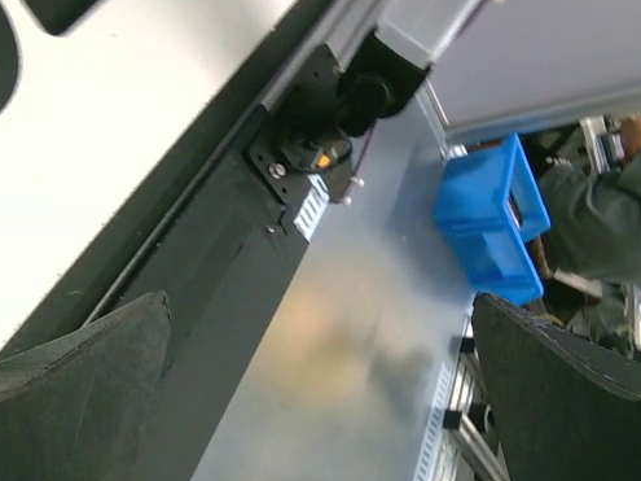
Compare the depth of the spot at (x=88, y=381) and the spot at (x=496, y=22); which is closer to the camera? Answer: spot at (x=88, y=381)
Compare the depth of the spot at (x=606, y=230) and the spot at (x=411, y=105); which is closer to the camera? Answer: spot at (x=411, y=105)
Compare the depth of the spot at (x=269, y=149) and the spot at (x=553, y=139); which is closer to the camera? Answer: spot at (x=269, y=149)
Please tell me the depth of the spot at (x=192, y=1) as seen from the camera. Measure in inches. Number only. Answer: 16.8
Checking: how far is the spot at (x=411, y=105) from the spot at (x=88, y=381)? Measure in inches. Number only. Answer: 27.7
